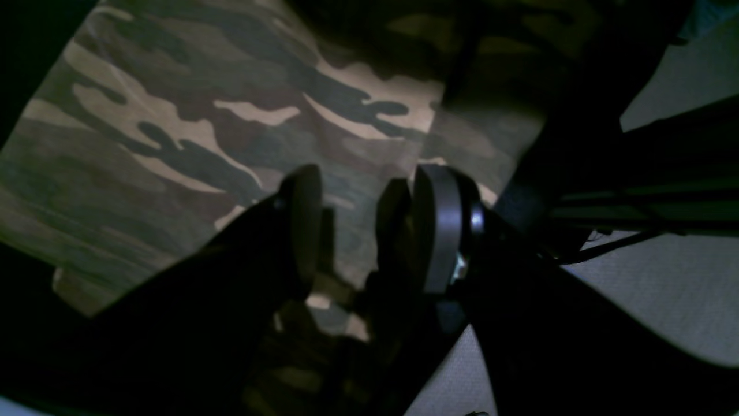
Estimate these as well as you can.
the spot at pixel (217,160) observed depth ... 0.148 m
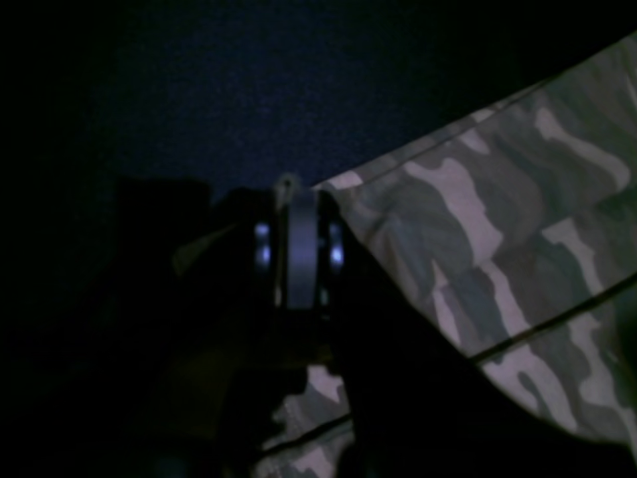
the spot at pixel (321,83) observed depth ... 0.167 m
